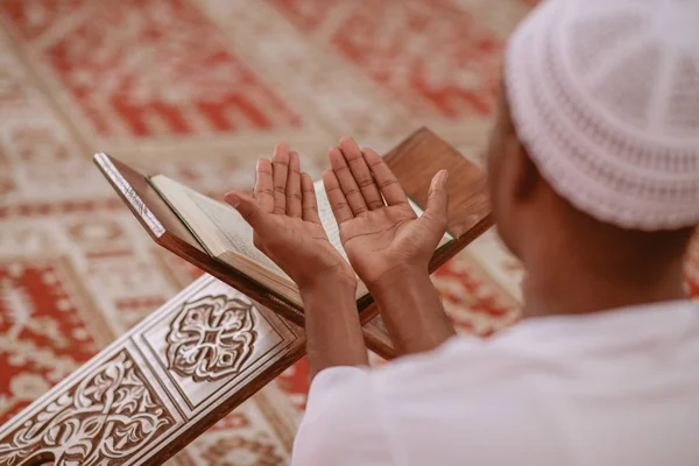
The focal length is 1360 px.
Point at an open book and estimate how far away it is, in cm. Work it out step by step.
Location: (238, 235)
Edge pixels: (152, 184), (447, 242)
Span in pixels = √((447 − 152)² + (242 − 184)²) = 301 px
True span ≈ 35.0 cm
Depth = focal length × true span / span in pixels = 1360 × 35.0 / 301 = 158.1 cm
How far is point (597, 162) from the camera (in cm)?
114.9
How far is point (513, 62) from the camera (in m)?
1.194
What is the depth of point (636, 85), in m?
1.126
